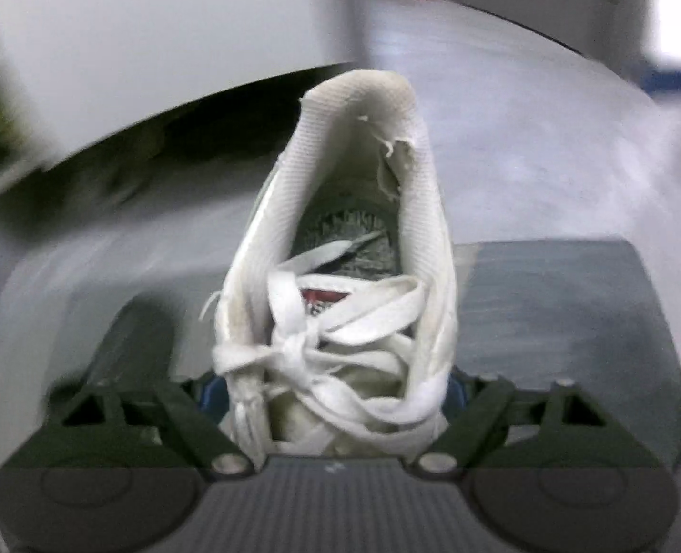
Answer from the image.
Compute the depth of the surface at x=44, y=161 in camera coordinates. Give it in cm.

30.9 centimetres.

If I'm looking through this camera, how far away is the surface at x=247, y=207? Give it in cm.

44.0 centimetres.

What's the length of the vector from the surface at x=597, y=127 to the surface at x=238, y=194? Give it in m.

0.573 metres.

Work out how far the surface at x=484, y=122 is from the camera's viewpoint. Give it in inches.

18.0 inches.

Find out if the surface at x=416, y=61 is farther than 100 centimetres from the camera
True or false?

False.

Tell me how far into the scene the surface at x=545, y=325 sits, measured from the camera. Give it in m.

0.273 metres.

